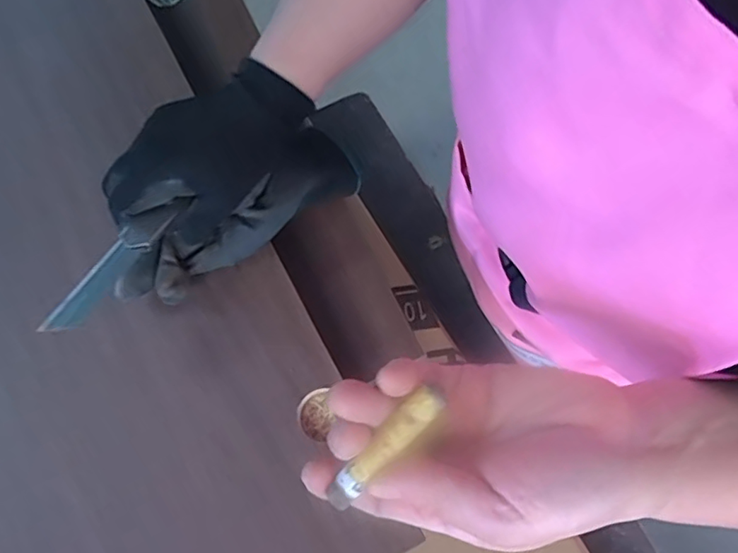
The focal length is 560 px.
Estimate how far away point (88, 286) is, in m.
0.32
